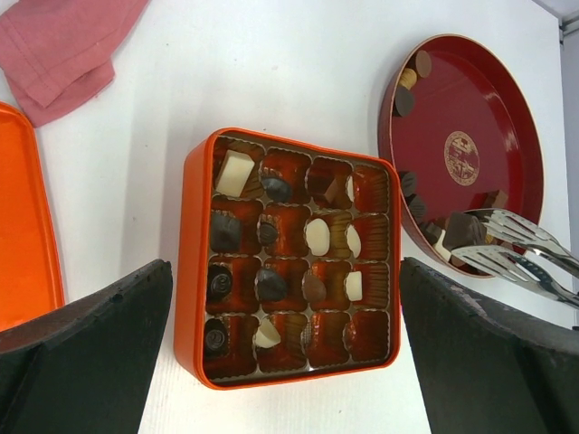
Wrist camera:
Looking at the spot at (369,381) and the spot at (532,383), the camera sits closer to the spot at (532,383).
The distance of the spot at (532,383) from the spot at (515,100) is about 584 mm.
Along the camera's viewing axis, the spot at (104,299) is 101 mm out.
